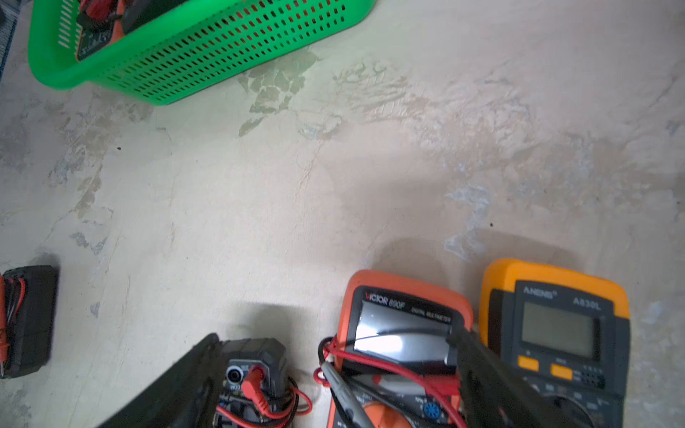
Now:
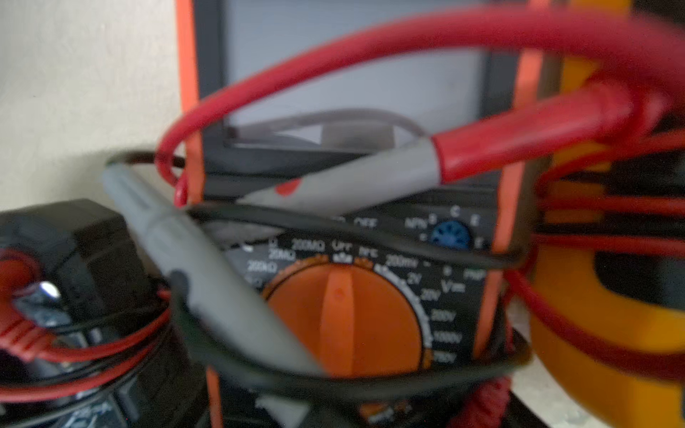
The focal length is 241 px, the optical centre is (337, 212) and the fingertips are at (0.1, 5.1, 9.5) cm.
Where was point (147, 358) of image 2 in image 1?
[287, 423]
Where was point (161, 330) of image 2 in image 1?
[291, 409]
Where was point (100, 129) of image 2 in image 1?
[274, 294]
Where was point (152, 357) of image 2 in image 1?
[288, 423]
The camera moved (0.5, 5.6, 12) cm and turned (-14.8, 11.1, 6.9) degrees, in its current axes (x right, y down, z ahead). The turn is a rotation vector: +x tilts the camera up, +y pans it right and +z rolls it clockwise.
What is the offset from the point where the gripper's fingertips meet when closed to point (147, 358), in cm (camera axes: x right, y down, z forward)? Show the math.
Same point in image 1: (287, 423)
Lens distortion: small
Corrected for the turn = (287, 423) rotated by (14.8, -11.1, -6.9) degrees = (268, 344)
Shift in x = 268 - 147 = 121 px
Pixels from centre = 268 - 337 = -69 px
Depth = (focal length × move right - pixels from centre × move ahead) / shift = (241 × 0.5 - (-69) × 12) / 121 = (120.5 - (-828)) / 121 = 948.5 / 121 = 7.8 cm
Right of the camera ≈ -6.2 cm
Down from the camera ≈ 4.4 cm
From the fingertips = (right, down, depth) - fingertips = (-6.2, 4.4, 7.8) - (0.1, 5.1, 9.5) = (-6.3, -0.7, -1.7) cm
Would closing now pinch that exact spot? no
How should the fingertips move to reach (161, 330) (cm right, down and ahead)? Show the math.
Same point in image 1: (291, 409)
Lens distortion: small
Corrected for the turn = (291, 409) rotated by (14.8, -11.1, -6.9) degrees = (270, 333)
Shift in x = 270 - 161 = 109 px
Pixels from centre = 270 - 337 = -67 px
Depth = (focal length × move right - pixels from centre × move ahead) / shift = (241 × 0.5 - (-67) × 12) / 109 = (120.5 - (-804)) / 109 = 924.5 / 109 = 8.5 cm
Right of the camera ≈ -6.2 cm
Down from the camera ≈ 3.9 cm
From the fingertips = (right, down, depth) - fingertips = (-6.2, 3.9, 8.5) - (0.1, 5.1, 9.5) = (-6.3, -1.2, -1.0) cm
Would closing now pinch that exact spot? no
